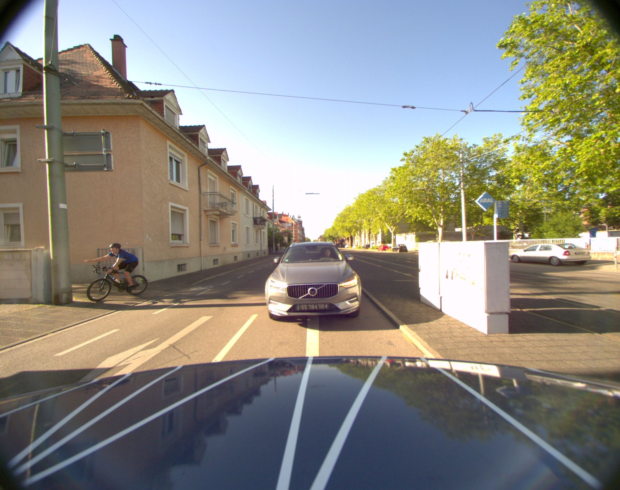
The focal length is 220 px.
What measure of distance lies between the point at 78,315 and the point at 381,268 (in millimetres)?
12734

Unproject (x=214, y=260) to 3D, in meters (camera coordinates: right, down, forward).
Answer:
(-7.02, 0.95, 15.80)

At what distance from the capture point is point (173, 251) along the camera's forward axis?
37.2 ft

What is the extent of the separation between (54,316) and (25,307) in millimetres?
1164

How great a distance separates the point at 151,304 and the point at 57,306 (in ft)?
6.70

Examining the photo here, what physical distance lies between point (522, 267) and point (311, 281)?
1642 centimetres

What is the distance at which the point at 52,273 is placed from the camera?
575 centimetres

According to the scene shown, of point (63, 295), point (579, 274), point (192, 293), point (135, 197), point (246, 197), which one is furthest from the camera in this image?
point (246, 197)

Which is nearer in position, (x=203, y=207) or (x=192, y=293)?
(x=192, y=293)

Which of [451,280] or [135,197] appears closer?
[451,280]

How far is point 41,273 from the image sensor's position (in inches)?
229

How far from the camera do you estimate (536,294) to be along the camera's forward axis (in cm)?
612

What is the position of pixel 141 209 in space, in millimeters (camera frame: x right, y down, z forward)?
(-7252, -1601, 9335)

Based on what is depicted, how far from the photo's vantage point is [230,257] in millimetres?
18991

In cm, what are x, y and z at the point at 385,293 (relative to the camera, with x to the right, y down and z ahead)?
(233, 143, 681)

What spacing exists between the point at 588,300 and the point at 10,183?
20.4m

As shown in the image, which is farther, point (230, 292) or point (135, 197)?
point (135, 197)

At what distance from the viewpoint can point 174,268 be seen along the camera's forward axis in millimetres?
11251

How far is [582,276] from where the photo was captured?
9473 millimetres

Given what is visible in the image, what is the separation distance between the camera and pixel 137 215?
9.20 m

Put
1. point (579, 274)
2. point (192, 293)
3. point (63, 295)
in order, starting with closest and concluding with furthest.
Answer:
point (63, 295) < point (192, 293) < point (579, 274)

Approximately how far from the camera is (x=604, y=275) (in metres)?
9.97

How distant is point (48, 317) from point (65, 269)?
1.29m
